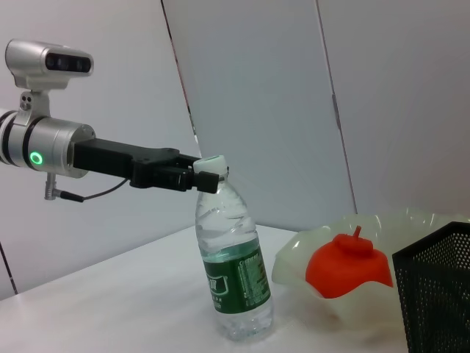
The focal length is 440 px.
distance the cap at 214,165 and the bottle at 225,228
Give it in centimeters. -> 6.2 cm.
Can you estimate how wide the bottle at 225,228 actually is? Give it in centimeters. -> 5.7 cm.
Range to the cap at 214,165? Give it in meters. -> 0.431 m.
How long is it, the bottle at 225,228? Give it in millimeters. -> 177 mm.
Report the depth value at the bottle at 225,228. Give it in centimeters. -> 42.3 cm.
